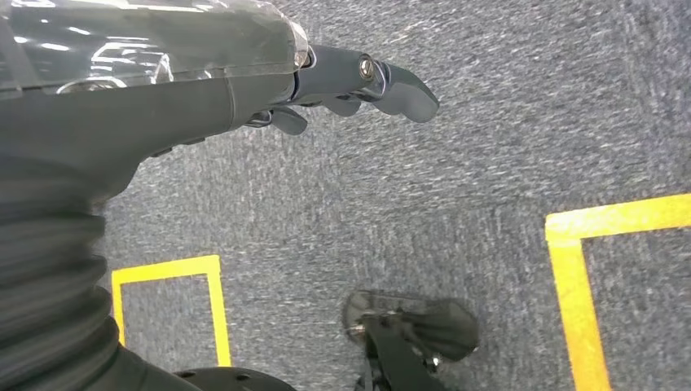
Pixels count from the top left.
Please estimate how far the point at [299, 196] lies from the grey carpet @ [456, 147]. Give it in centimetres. 24.2 centimetres
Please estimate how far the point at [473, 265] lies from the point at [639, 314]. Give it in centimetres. 17.0 centimetres
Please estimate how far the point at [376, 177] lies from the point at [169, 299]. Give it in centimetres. 50.8 centimetres
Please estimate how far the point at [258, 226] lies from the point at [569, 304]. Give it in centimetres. 44.7 centimetres
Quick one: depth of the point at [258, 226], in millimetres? 582 millimetres
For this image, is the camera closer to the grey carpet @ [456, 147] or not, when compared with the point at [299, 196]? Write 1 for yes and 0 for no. 1
